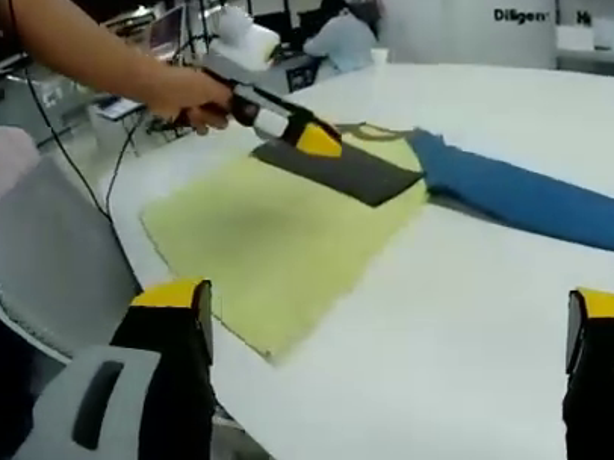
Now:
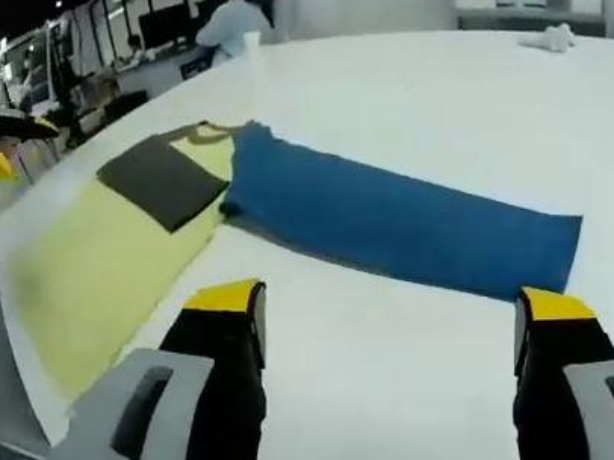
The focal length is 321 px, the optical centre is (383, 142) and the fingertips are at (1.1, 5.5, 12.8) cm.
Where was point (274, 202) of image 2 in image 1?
[471, 189]
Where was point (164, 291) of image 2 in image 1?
[383, 251]
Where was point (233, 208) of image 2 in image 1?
[440, 190]
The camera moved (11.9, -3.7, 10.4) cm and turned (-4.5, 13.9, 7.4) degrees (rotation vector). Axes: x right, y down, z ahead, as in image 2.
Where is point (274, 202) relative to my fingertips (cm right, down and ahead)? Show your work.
In image 1: (471, 189)
Lens distortion: too large to triangulate
Depth ≈ 28.4 cm
Right of the camera ≈ -10.2 cm
Down from the camera ≈ 5.6 cm
Offset = (right, down, depth) − fingertips = (-10.2, 5.6, 28.4) − (1.1, 5.5, 12.8) = (-11.3, 0.1, 15.6) cm
Between the fingers? no
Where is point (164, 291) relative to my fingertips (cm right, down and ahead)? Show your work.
In image 1: (383, 251)
Lens distortion: too large to triangulate
Depth ≈ 19.5 cm
Right of the camera ≈ -17.9 cm
Down from the camera ≈ 12.1 cm
Offset = (right, down, depth) − fingertips = (-17.9, 12.1, 19.5) − (1.1, 5.5, 12.8) = (-19.0, 6.6, 6.7) cm
Between the fingers? no
